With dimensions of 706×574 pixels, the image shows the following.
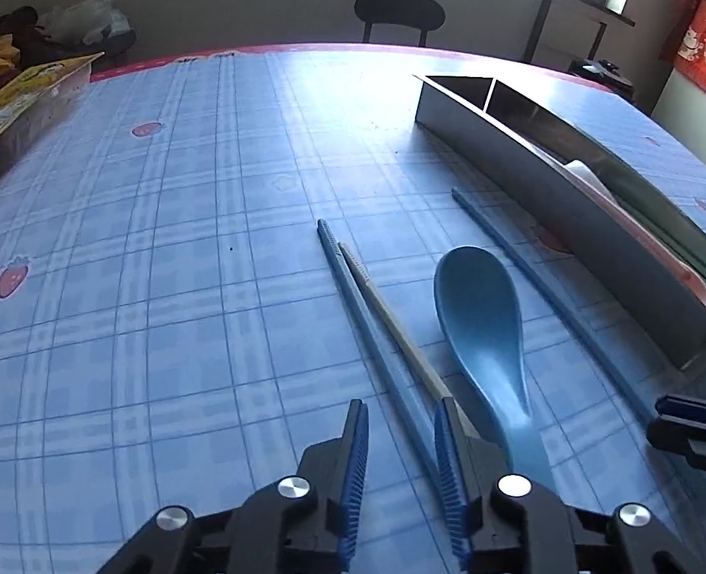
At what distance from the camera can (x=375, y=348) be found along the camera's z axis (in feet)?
0.504

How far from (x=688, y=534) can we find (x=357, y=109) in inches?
14.11

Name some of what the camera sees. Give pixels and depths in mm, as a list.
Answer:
- blue spoon (481, 314): 159 mm
- pale chopstick (394, 327): 160 mm

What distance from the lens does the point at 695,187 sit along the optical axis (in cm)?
34.9

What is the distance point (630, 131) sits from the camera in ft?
1.400

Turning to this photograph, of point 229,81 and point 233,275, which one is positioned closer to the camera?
point 233,275

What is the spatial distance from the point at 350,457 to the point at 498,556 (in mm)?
43

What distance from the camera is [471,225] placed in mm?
219

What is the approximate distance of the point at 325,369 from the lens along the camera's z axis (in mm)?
149

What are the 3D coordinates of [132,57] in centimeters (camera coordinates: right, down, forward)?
(-65.6, -66.7, 88.4)

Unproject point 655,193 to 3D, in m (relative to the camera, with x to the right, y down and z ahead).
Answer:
(0.208, -0.070, 0.214)

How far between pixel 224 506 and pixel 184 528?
5.5cm

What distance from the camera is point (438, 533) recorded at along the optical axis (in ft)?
0.360

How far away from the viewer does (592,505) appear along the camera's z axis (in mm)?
115

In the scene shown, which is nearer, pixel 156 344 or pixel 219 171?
pixel 156 344

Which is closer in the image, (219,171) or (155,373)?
(155,373)

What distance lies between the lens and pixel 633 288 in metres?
0.179

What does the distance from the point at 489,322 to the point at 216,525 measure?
0.127 meters
